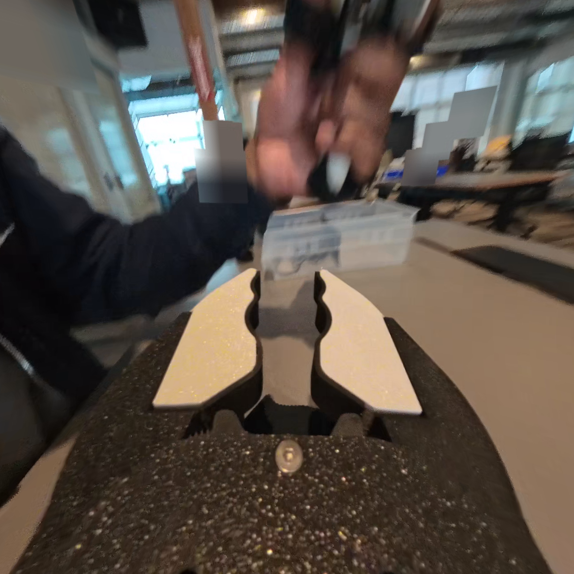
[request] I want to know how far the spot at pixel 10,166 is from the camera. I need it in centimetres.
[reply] around 22.4 cm
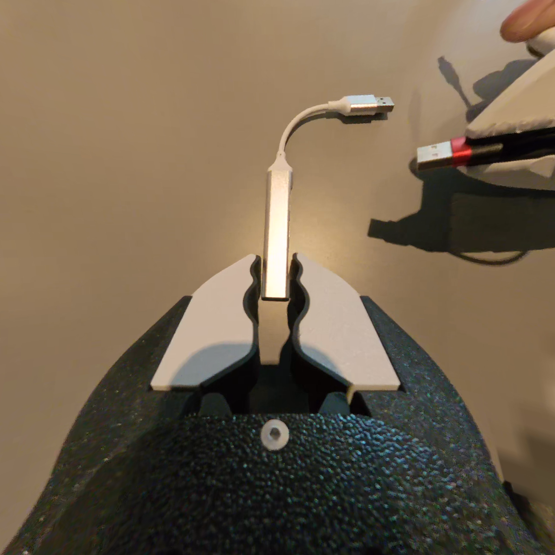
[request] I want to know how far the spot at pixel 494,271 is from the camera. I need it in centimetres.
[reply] around 14.6 cm
